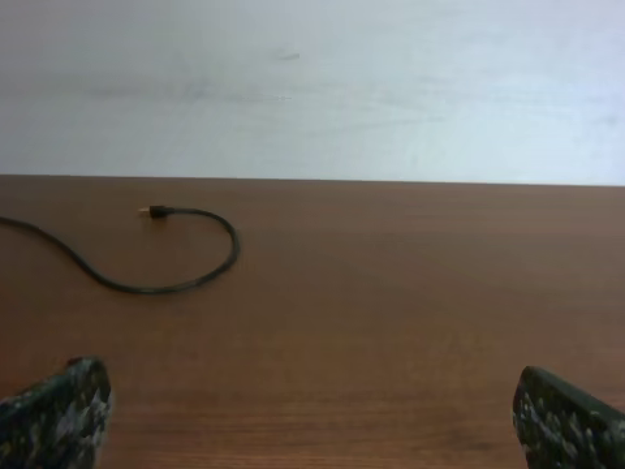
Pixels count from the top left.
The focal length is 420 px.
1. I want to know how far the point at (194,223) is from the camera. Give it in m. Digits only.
0.513
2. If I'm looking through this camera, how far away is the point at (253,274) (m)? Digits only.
0.423
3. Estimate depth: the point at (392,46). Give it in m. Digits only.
0.537
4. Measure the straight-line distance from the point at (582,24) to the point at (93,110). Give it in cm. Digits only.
65.2
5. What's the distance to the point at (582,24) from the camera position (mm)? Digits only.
517
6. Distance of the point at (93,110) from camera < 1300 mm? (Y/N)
Y
